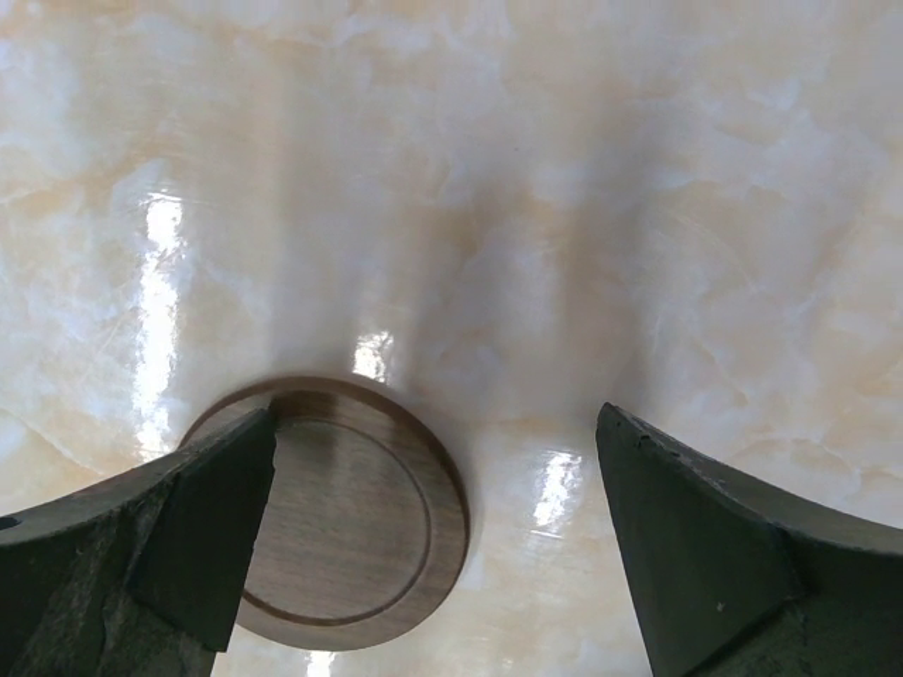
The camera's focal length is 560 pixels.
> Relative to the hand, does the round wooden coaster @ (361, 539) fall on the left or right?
I'm going with left.
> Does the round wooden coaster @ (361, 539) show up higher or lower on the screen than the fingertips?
The round wooden coaster @ (361, 539) is lower in the photo.
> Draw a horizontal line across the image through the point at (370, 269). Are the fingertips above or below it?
The fingertips appear below the point at (370, 269) in the image.
